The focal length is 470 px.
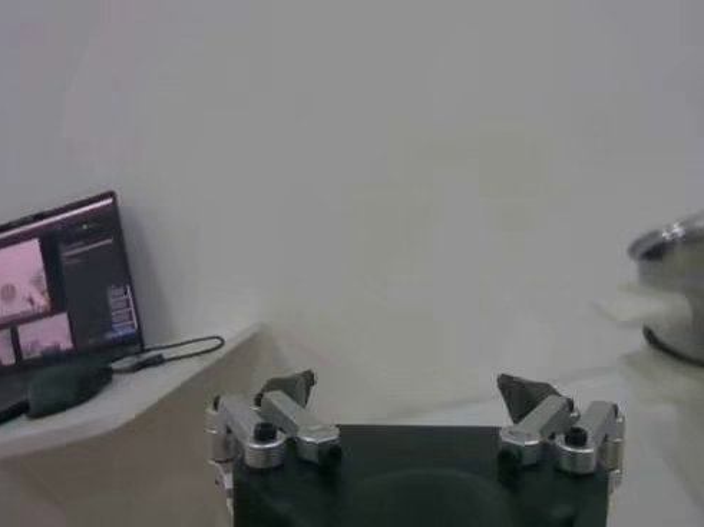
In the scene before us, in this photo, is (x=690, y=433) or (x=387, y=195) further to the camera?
(x=387, y=195)

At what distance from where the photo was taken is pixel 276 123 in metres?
0.734

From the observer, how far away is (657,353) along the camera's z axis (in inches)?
13.69

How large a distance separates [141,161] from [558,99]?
65.2 cm

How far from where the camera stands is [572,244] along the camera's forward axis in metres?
0.649

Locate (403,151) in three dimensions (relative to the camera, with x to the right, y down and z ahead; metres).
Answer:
(0.077, -0.166, 0.692)

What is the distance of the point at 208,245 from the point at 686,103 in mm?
727

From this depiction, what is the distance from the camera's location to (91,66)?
0.802 metres

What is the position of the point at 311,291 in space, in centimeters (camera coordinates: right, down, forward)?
(-6.1, 4.4, 74.7)

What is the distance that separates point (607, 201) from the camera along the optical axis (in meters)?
0.632

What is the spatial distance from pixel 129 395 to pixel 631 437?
54.1 cm

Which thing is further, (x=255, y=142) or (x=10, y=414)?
(x=255, y=142)

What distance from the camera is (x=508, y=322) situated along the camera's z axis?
2.235ft

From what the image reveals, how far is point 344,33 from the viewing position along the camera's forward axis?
697mm

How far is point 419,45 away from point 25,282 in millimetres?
748

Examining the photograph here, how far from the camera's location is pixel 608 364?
2.139 ft

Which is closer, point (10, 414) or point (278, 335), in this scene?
point (10, 414)

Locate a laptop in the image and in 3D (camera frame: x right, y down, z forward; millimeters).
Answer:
(37, 310), at (-520, 77, 820)
